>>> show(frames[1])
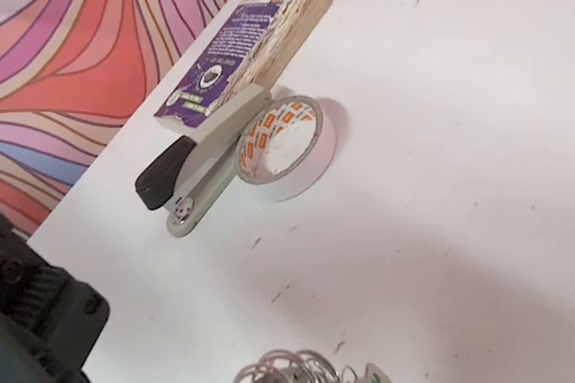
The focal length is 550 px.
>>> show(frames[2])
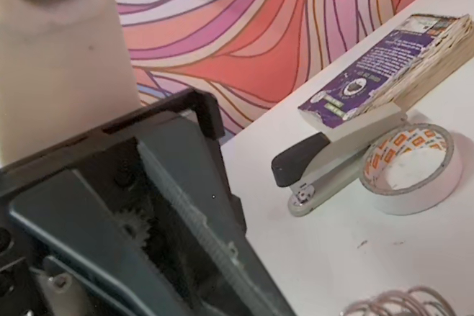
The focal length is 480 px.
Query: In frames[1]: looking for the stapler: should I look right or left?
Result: left
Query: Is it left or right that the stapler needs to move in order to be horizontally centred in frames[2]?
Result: left
